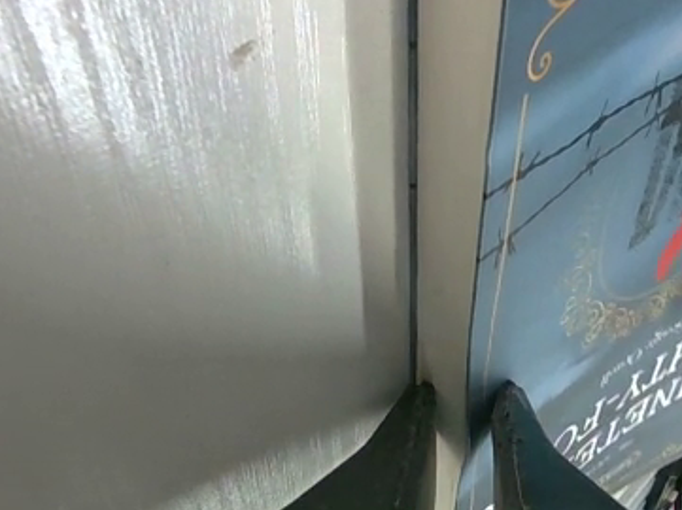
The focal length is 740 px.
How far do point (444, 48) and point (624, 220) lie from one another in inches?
2.26

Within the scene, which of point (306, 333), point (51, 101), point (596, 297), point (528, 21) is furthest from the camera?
point (596, 297)

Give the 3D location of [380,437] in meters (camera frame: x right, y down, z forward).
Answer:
(0.006, 0.027, 0.110)

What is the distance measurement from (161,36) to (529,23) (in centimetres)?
4.2

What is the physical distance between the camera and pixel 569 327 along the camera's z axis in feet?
0.461

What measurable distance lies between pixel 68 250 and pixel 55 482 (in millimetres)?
30

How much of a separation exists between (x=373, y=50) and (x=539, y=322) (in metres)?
0.063

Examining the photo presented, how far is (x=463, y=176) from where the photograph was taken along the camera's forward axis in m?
0.102

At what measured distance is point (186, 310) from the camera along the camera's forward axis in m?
0.089

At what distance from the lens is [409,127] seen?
10.2 cm

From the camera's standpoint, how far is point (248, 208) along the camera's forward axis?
8.8 centimetres

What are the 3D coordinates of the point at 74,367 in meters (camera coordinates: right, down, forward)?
(-0.028, 0.012, 0.082)

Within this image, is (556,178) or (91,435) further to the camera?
(556,178)

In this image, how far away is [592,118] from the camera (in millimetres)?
106

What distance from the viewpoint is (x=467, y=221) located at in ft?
0.348

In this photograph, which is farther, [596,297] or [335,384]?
[596,297]

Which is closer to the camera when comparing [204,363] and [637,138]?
[204,363]

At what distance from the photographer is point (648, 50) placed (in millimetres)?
106

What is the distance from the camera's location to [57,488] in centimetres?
8.8

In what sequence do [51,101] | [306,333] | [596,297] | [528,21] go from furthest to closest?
[596,297], [306,333], [528,21], [51,101]

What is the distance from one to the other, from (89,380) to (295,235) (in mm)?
30

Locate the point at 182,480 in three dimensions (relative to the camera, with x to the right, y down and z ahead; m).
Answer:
(-0.022, 0.031, 0.104)
